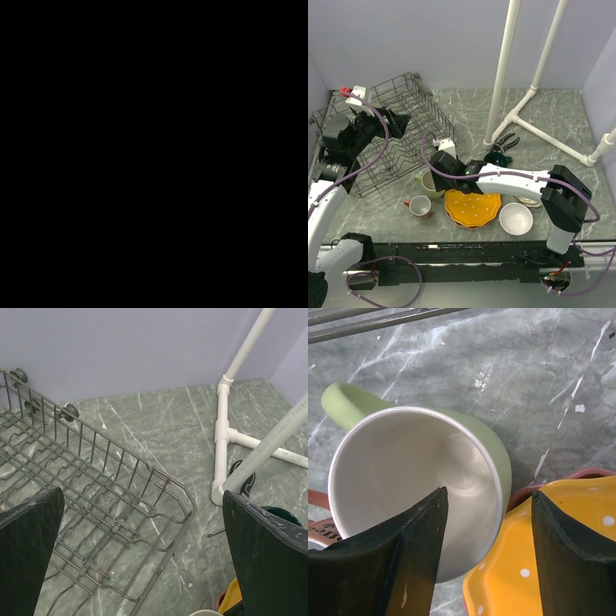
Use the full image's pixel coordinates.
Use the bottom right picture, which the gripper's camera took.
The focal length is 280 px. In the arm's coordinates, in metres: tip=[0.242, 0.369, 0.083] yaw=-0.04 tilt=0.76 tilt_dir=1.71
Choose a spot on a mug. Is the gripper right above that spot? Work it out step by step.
Mug: at (414, 468)
Going straight down, the gripper lands at: (507, 473)
Offset right in the picture ≈ -0.055 m
Offset up in the picture ≈ 0.008 m
Picture right, in the arm's axes = (cos(yaw), sin(yaw)) = (cos(-0.04), sin(-0.04)) = (0.999, -0.040)
Picture up, in the arm's axes = (-sin(yaw), cos(yaw)) = (0.040, 0.999)
Move = offset right × picture right + offset up × picture up = -0.055 × (0.999, -0.040) + 0.008 × (0.040, 0.999) = (-0.055, 0.010) m
Target = tip + move = (0.242, 0.369) + (-0.055, 0.010) = (0.187, 0.379) m
Length of the move = √((-0.055)² + 0.010²) = 0.056 m
Lined up (within 0.02 m)? 0.056 ≥ 0.02, so no
